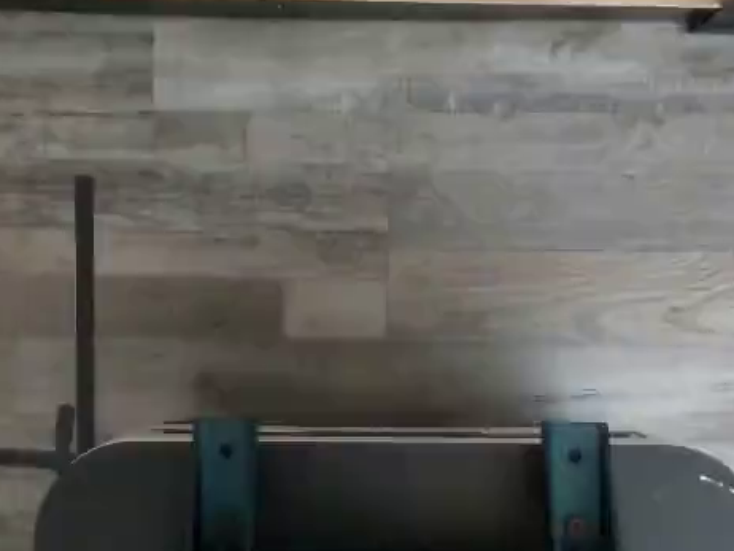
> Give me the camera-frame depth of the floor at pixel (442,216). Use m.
About 0.995 metres
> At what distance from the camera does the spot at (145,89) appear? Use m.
About 0.997 metres
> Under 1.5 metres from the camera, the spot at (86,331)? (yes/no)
Yes
